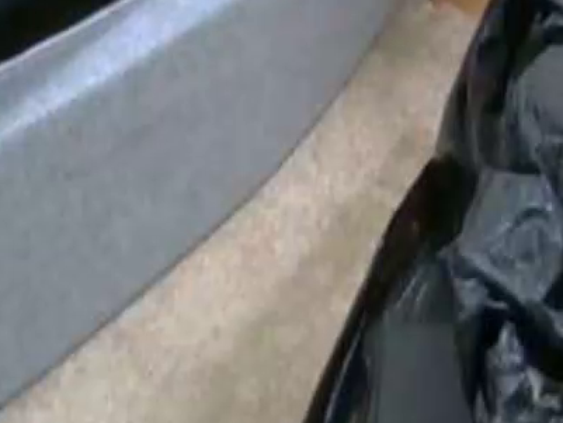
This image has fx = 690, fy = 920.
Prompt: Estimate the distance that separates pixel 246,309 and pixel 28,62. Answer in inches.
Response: 9.1in

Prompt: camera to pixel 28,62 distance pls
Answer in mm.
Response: 495mm

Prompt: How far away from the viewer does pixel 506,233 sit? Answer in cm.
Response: 11.7cm

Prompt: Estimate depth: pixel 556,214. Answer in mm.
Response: 120mm

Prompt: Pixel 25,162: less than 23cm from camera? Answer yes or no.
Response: no

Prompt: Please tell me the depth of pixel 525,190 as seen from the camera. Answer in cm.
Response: 12.3cm

